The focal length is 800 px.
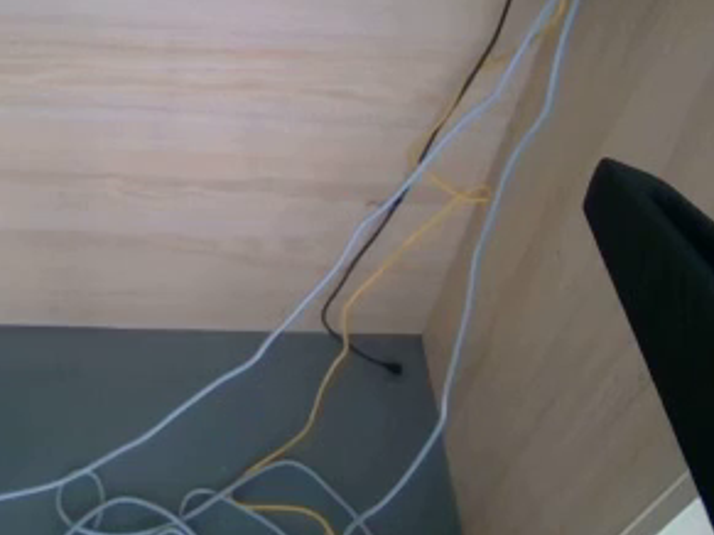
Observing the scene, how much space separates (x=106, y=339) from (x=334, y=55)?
55.7 centimetres

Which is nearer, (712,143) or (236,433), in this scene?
(712,143)

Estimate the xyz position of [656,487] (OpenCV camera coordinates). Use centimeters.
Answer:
(24.2, 18.0, 74.1)

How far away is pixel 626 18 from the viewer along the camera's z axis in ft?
2.539

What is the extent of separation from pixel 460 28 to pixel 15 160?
529mm

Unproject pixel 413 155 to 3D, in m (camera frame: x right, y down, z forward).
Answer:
(0.067, -0.133, 1.010)

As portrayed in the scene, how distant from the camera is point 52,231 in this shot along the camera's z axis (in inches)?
40.54

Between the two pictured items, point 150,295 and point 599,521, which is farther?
point 150,295

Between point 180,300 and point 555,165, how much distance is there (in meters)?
0.551

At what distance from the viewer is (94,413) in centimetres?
111.2

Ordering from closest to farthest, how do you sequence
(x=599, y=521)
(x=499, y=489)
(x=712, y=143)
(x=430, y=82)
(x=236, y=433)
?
(x=712, y=143)
(x=599, y=521)
(x=430, y=82)
(x=499, y=489)
(x=236, y=433)

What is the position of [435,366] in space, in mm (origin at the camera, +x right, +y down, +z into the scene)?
(109, 142, 1222)

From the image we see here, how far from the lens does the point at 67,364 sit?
1142 millimetres

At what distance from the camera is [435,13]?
868mm

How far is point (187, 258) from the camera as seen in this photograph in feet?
3.619

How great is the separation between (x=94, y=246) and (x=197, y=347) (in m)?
0.229

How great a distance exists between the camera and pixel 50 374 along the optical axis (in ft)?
3.705

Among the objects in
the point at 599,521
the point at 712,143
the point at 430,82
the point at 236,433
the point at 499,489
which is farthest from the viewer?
the point at 236,433

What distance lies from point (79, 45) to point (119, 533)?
1.989ft

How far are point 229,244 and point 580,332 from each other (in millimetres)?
460

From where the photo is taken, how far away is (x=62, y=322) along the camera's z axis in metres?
1.168

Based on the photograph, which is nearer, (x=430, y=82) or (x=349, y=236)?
(x=430, y=82)

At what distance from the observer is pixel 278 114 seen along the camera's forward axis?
0.939 m
